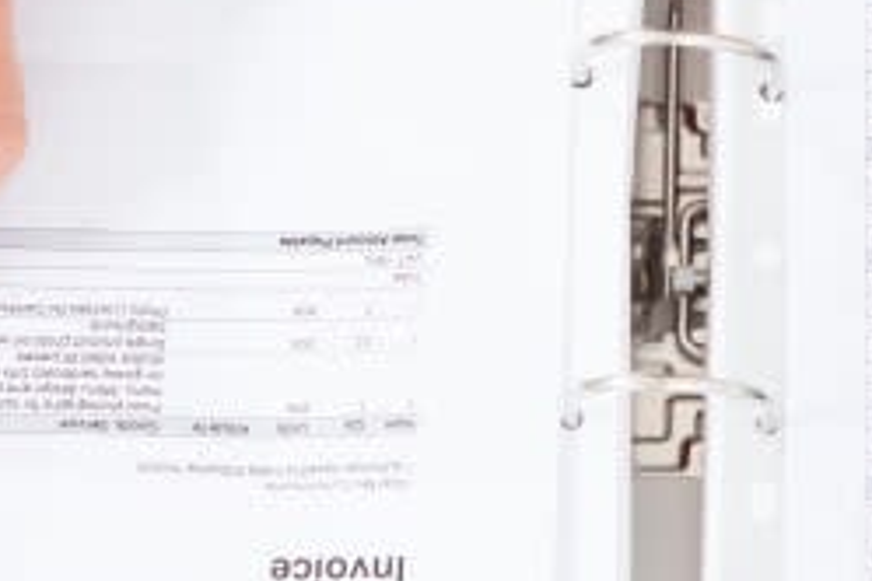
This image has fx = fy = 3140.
- What distance separates the binder ring seen at (677, 386) from the camera, in cm?
- About 70.9 cm
